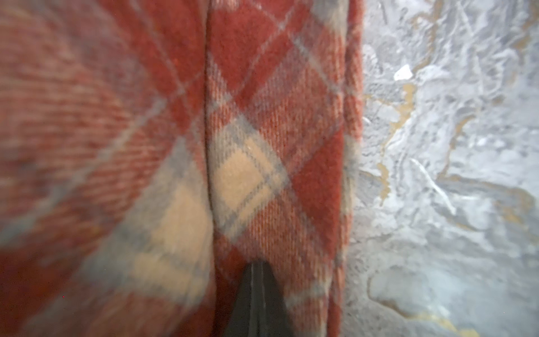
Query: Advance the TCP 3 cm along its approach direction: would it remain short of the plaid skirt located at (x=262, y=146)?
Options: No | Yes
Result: No
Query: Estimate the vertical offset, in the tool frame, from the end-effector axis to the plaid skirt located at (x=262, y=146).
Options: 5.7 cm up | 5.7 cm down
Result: 5.7 cm up
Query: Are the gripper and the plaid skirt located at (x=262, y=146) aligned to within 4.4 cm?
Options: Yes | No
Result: No
